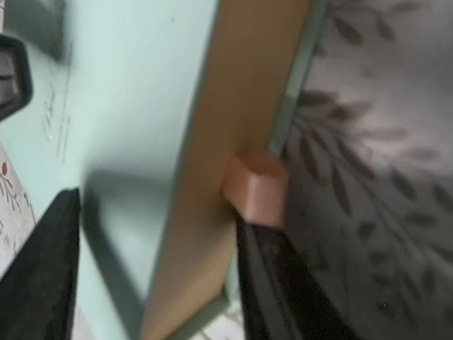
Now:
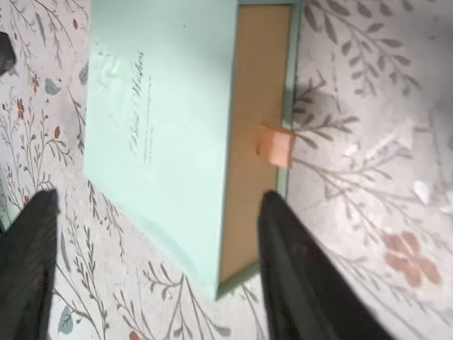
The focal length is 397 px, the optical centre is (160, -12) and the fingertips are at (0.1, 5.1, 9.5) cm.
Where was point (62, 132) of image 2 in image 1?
[8, 170]
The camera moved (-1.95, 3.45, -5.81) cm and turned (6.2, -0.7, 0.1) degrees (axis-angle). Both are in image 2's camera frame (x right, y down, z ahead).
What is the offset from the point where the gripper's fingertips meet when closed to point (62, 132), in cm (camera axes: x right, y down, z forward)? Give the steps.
In image 1: (8, 170)
Lens distortion: small
Without the rotation = (8, 170) rotated by (-6.2, 0.7, -0.1) degrees = (5, 224)
Shift in y = 224 - 132 = 92 px
Pixels from centre = 224 - (-12) = 236 px
Depth = (focal length * move down - pixels from centre * move ahead) / shift = (397 * 3.45 - 236 * (-5.81)) / 92 = (1369.65 - (-1371.16)) / 92 = 2740.81 / 92 = 29.8 cm
Right of the camera: about -7.4 cm
Down from the camera: about 10.1 cm
From the fingertips = (right, down, depth) - fingertips = (-7.4, 10.1, 29.8) - (0.1, 5.1, 9.5) = (-7.5, 5.0, 20.3) cm
Between the fingers? no
